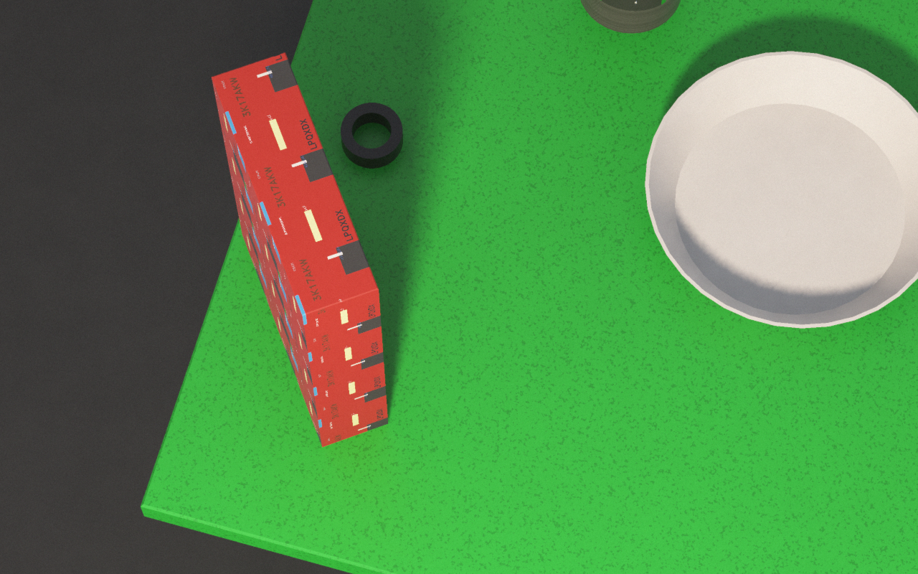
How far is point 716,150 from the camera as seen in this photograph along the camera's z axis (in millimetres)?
2075

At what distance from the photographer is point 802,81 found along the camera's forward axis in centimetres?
207.6

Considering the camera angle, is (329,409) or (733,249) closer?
(329,409)

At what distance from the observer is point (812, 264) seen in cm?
203.8

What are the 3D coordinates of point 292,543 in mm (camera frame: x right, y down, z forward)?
(-128, 197, 1955)

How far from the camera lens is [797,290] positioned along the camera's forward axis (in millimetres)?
2030

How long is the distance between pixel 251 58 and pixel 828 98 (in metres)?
1.157

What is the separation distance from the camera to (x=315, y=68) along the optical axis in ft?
6.907

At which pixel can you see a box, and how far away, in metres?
[304,248], 1.735 metres

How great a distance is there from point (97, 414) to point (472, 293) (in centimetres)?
99.5

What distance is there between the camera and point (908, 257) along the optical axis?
202.1 cm

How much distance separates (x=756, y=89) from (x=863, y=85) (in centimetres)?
8.7

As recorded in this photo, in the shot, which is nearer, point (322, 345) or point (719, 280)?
point (322, 345)

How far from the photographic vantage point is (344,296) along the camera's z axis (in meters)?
1.722

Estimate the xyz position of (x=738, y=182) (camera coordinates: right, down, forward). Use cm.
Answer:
(22.7, -8.5, 206.4)

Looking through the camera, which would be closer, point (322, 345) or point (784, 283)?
point (322, 345)

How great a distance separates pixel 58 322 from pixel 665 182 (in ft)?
3.674

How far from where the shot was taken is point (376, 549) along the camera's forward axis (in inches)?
76.91
